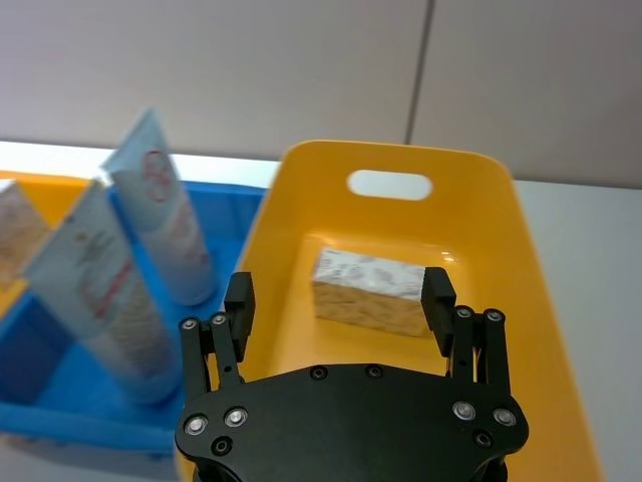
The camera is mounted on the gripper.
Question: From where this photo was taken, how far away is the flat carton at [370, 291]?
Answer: 0.321 m.

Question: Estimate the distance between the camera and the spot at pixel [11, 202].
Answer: 0.339 m.

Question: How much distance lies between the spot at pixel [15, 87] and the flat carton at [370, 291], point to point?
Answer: 0.546 m.

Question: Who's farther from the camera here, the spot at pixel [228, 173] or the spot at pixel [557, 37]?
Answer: The spot at pixel [228, 173].

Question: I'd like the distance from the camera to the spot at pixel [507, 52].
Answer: 0.422 m.

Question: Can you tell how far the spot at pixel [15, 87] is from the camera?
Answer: 0.518 m.

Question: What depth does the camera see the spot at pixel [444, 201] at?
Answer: 0.392 m.

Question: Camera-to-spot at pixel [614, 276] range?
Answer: 0.420 m.

